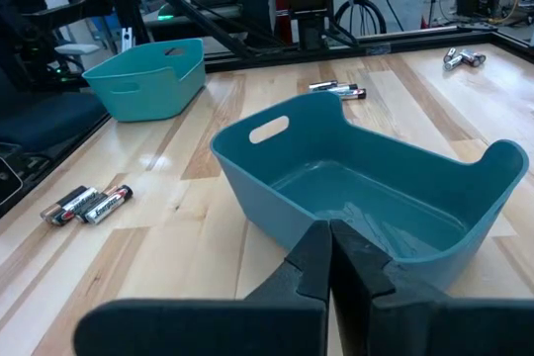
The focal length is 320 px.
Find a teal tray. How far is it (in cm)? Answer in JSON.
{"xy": [147, 82], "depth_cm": 46.8}
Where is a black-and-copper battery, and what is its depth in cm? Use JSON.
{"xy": [108, 206], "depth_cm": 32.4}
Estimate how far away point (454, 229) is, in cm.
25.6
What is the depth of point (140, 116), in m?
0.507
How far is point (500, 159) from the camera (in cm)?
22.0
